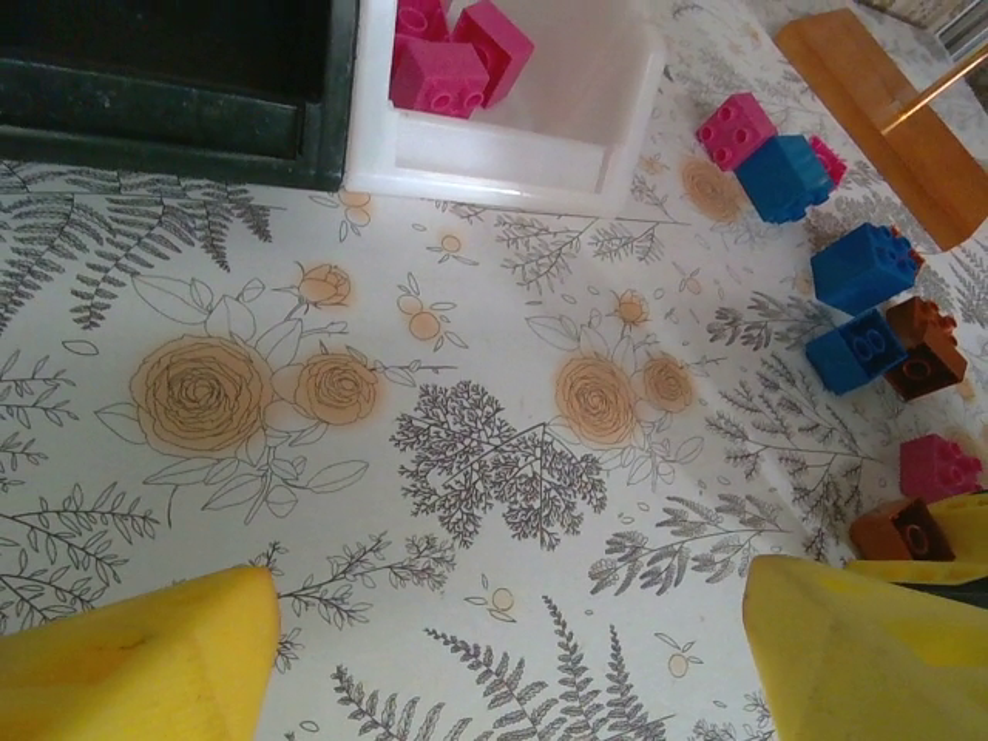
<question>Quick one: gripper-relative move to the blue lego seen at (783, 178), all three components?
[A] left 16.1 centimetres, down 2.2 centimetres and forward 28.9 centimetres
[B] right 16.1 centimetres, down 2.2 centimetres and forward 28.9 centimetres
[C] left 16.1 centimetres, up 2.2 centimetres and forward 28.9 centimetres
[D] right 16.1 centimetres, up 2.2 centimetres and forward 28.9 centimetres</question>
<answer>[D]</answer>
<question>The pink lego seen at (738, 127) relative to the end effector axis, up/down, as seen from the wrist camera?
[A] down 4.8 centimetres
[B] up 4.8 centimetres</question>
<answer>[B]</answer>
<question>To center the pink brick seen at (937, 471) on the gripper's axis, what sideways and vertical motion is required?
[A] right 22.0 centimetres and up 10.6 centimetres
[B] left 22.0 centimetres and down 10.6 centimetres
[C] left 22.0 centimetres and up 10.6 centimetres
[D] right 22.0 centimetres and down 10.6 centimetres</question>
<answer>[D]</answer>
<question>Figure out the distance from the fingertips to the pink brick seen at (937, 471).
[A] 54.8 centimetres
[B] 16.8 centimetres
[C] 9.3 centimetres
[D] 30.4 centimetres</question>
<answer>[D]</answer>
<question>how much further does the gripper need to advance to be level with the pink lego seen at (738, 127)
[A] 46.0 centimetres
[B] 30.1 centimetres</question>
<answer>[B]</answer>
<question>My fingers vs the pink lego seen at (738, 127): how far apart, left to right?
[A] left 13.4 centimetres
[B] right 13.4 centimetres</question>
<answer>[B]</answer>
